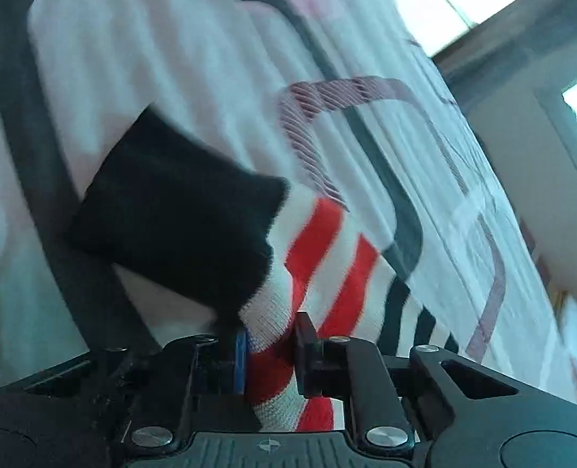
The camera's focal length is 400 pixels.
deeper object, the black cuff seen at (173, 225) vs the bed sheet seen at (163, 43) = bed sheet
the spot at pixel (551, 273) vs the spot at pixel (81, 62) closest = spot at pixel (81, 62)
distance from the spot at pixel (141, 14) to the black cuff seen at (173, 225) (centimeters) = 12.4
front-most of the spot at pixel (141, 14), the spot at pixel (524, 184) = spot at pixel (141, 14)
